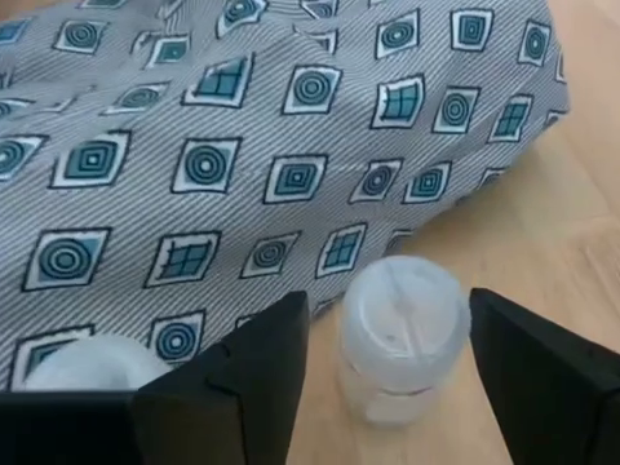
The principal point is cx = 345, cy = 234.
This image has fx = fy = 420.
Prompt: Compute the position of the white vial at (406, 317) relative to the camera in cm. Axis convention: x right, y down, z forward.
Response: [1.6, 2.2, 10.8]

